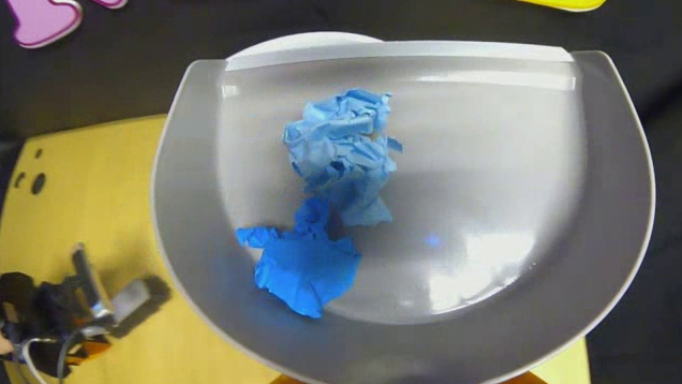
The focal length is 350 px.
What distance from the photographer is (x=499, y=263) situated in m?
0.13

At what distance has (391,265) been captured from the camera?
0.459 ft

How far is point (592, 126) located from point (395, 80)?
0.322ft

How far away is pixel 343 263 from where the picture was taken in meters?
0.14

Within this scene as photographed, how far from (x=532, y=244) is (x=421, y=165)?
0.06 m

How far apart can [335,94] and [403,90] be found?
1.27 inches

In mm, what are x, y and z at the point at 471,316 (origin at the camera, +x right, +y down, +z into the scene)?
(51, 58, 123)

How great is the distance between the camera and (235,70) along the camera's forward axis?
16.3 centimetres

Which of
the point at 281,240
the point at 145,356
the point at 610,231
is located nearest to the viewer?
the point at 610,231

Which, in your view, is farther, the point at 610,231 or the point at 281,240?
the point at 281,240

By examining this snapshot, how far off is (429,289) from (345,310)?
0.04 metres

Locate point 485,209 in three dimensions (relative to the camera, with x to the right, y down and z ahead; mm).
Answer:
(61, 9, 136)

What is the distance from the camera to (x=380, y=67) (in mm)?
148

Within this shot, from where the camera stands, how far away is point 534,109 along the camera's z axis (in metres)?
0.14

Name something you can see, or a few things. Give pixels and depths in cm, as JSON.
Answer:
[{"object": "dustpan", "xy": [504, 149], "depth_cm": 13.7}]

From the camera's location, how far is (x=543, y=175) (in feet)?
0.43

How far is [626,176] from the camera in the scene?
4.05 inches

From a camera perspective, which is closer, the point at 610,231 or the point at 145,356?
the point at 610,231
